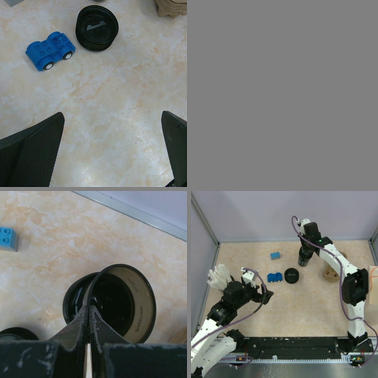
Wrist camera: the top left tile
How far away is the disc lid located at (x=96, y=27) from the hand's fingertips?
The gap is 28.5 cm.
